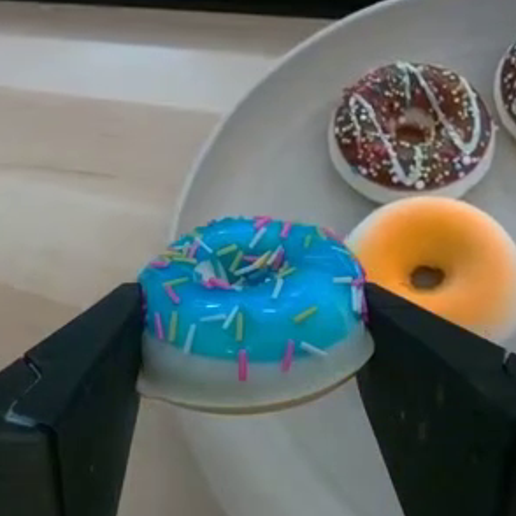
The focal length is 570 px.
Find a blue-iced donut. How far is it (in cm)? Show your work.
Position in the image: (255, 339)
Opposite edges: (146, 313), (364, 313)
Span in the image = 364 - 146 = 218 px
Actual span: about 3.5 cm
Depth = focal length * actual span / span in the image = 570 * 3.5 / 218 = 9.2 cm
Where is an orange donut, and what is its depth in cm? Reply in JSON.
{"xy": [430, 244], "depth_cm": 15.9}
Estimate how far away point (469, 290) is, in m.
0.149
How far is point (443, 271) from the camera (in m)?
0.157
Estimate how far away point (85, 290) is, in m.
0.202
